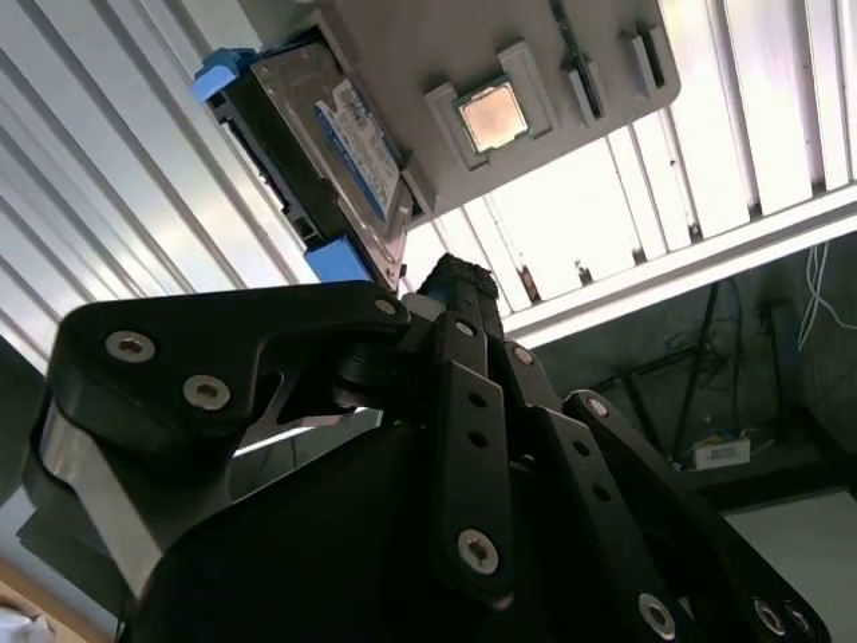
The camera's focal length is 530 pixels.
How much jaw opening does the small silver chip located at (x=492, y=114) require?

3.4 centimeters

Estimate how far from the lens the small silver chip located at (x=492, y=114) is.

31.5 centimeters

